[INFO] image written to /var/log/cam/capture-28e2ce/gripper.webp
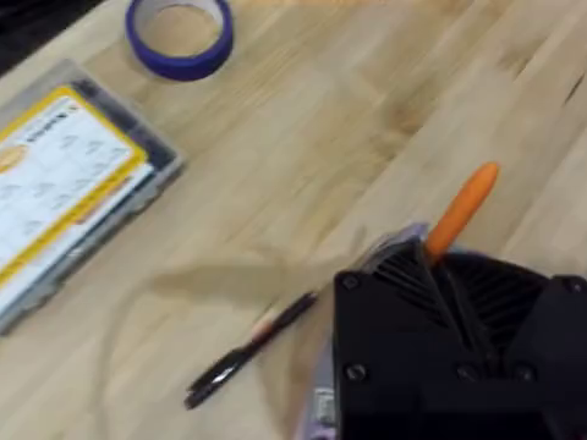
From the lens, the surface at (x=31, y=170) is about 36cm away.
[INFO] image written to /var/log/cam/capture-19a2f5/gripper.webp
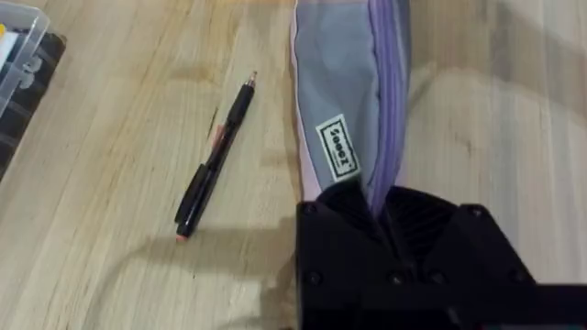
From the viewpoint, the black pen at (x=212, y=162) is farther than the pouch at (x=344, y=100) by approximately 5cm.
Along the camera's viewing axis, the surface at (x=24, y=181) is 24cm out.
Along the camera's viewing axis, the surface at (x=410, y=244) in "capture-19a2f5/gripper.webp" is 14cm out.
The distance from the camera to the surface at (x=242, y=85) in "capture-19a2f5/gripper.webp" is 27cm.
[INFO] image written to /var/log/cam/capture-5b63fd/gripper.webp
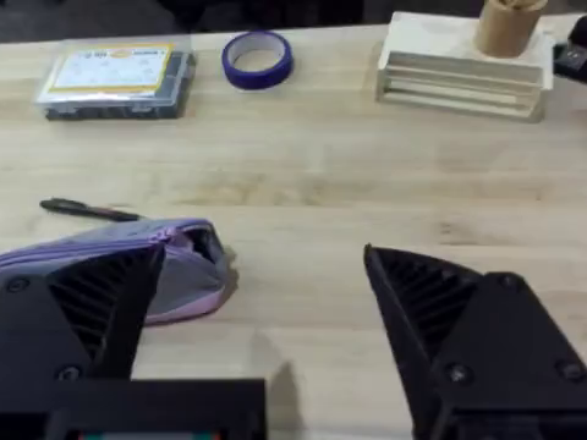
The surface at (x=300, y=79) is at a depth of 60cm.
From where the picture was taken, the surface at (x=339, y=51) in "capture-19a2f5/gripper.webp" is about 20cm away.
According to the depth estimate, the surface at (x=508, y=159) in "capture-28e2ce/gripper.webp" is 44cm from the camera.
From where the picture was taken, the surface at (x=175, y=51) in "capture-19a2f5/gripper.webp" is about 29cm away.
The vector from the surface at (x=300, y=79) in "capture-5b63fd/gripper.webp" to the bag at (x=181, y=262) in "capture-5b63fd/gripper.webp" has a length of 33cm.
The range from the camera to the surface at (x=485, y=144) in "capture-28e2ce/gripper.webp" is 44cm.
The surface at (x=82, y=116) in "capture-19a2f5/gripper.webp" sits 26cm from the camera.
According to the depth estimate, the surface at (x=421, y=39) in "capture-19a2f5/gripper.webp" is 31cm from the camera.
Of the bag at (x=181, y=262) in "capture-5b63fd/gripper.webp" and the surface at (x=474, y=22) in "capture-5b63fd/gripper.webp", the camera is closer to the bag at (x=181, y=262) in "capture-5b63fd/gripper.webp".
